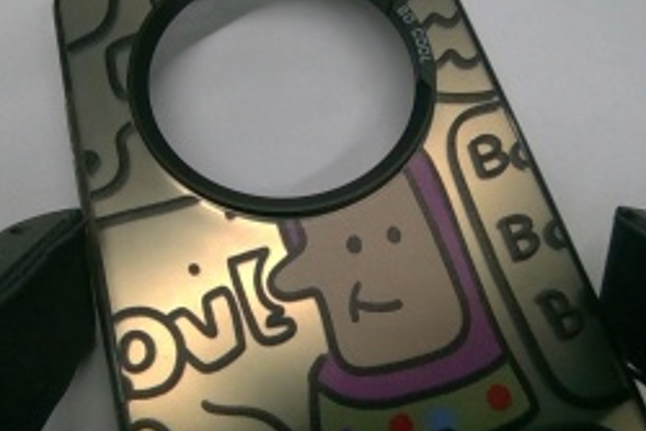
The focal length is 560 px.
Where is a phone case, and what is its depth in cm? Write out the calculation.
Location: (365, 360)
Edge pixels: (98, 282), (552, 205)
Size in the image = sqrt((552 - 98)^2 + (282 - 205)^2) = 460 px
Real size: about 7.7 cm
Distance = focal length * real size / size in the image = 560 * 7.7 / 460 = 9.4 cm
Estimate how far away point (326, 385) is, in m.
0.086
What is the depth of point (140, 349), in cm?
8.7
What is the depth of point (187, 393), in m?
0.085
